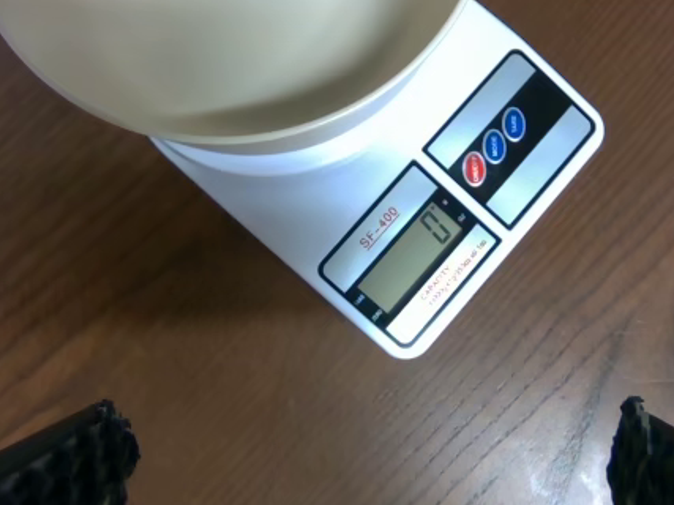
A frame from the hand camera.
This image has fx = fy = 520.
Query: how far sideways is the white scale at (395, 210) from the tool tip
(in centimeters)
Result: 0.9 to the right
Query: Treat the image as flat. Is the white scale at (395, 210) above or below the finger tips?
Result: above
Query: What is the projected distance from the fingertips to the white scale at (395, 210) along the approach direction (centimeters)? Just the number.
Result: 14.9
